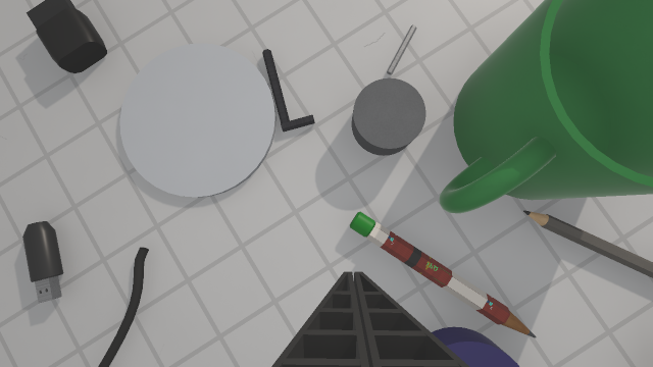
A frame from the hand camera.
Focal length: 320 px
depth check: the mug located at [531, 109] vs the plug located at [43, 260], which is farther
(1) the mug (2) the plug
2
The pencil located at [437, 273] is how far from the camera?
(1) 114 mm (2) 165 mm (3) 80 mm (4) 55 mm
2
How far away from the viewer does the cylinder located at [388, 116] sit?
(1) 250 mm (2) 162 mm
2
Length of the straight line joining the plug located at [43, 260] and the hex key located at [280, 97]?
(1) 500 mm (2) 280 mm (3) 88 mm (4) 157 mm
4
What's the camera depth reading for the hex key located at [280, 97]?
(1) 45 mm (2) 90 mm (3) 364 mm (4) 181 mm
4
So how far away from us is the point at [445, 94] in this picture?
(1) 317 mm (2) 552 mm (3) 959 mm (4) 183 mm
4
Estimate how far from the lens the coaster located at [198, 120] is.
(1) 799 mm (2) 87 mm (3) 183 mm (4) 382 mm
3
